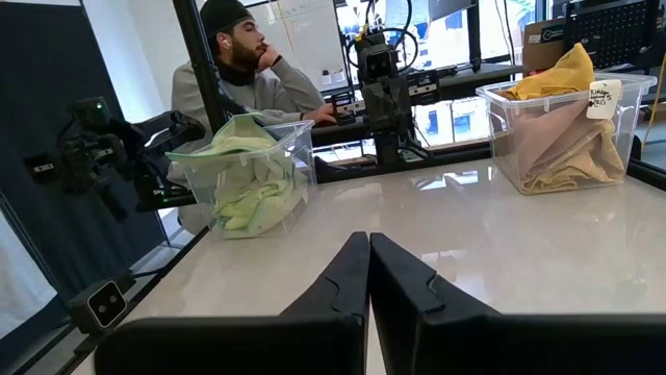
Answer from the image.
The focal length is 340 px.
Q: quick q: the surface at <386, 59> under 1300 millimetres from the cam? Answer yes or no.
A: Yes.
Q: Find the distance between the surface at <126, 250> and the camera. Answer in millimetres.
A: 2292
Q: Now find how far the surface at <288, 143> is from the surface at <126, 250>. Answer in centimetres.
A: 228.0
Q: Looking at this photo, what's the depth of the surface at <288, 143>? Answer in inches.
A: 21.2
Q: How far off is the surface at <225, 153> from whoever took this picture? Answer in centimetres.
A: 49.4
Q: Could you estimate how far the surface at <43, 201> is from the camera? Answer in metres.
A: 1.773
